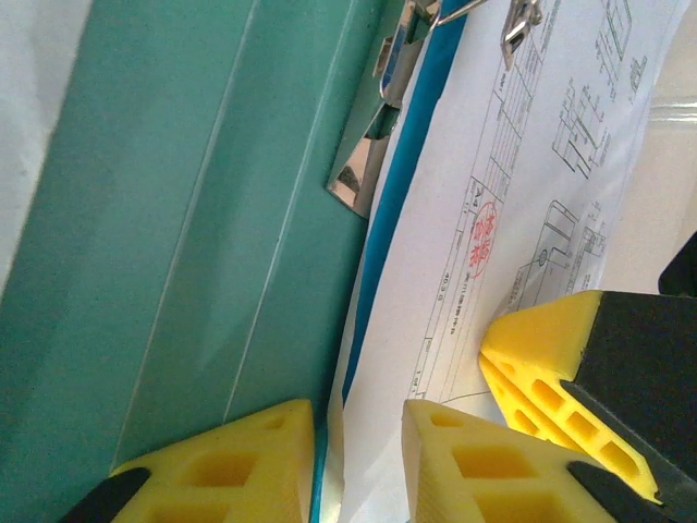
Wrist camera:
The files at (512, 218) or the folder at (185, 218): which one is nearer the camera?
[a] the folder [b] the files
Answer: [a] the folder
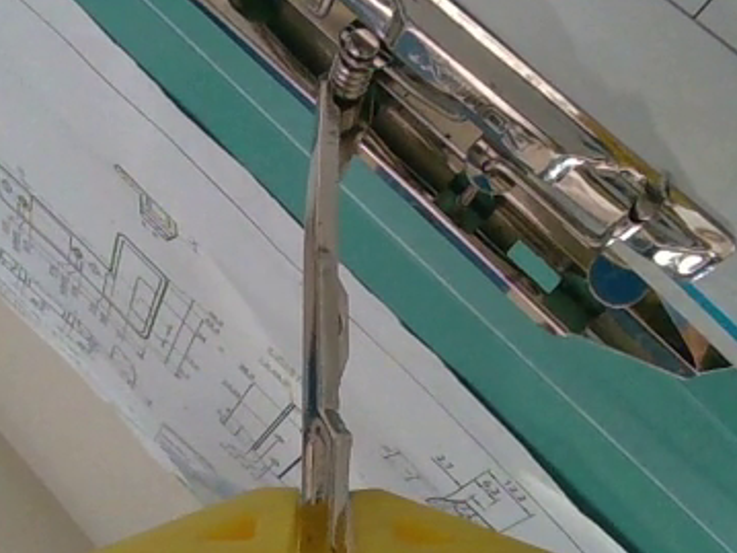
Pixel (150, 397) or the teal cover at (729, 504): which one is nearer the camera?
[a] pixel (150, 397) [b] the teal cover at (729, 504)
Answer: [b] the teal cover at (729, 504)
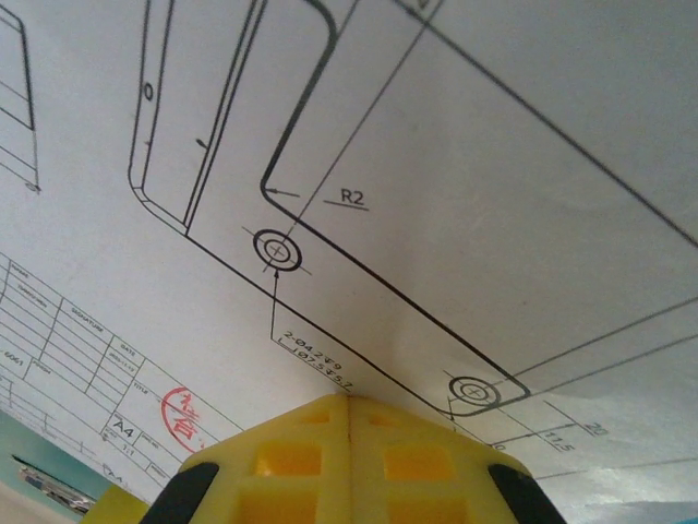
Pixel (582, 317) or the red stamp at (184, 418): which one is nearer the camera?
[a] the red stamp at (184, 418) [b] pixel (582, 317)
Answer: [b] pixel (582, 317)
